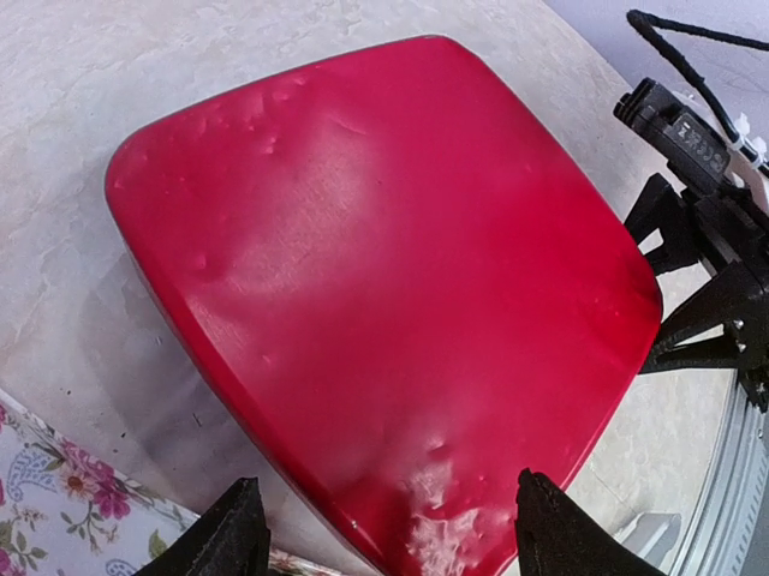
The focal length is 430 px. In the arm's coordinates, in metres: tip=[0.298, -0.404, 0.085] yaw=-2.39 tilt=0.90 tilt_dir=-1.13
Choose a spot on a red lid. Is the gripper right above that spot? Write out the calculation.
Red lid: pixel (415, 303)
Where the gripper would land: (374, 494)
Error right in the picture ≈ 0.014 m
Error up in the picture ≈ 0.056 m
Picture right, in the arm's axes = (cos(yaw), sin(yaw)) = (cos(-2.39), sin(-2.39)) = (-0.731, -0.683)
Picture up, in the arm's axes = (-sin(yaw), cos(yaw)) = (0.683, -0.731)
Move = error right * picture right + error up * picture up = 0.014 * (-0.731, -0.683) + 0.056 * (0.683, -0.731) = (0.028, -0.050) m
New position = tip + move = (0.298, -0.404) + (0.028, -0.050) = (0.326, -0.454) m
Length of the move = sqrt(0.028^2 + (-0.050)^2) = 0.057 m
Lined up (within 0.02 m)? 0.057 >= 0.02, so no
